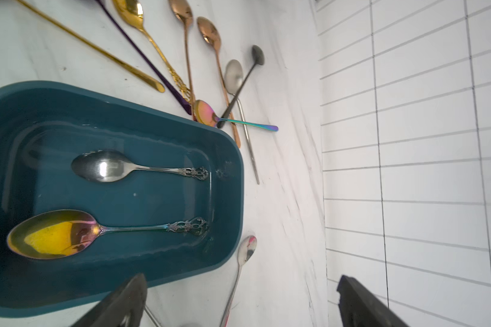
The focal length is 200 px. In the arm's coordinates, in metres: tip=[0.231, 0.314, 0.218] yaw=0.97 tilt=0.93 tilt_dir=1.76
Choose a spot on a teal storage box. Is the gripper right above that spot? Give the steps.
Teal storage box: at (148, 117)
Where the gripper would land: (125, 236)
Gap right in the picture ~ -0.003 m
Gap up in the picture ~ 0.119 m
Picture right, in the arm's axes = (cos(yaw), sin(yaw)) = (cos(0.97), sin(0.97)) = (0.565, 0.825)
Picture up, in the arm's axes = (-sin(yaw), cos(yaw)) = (-0.825, 0.565)
Move = gap right * picture right + gap up * picture up = -0.003 * (0.565, 0.825) + 0.119 * (-0.825, 0.565) = (-0.100, 0.065) m
Goal = tip + move = (0.231, 0.314) + (-0.100, 0.065) = (0.131, 0.379) m
Length of the move = sqrt((-0.100)**2 + 0.065**2) = 0.119 m
Lined up (within 0.02 m)? 0.119 >= 0.02, so no
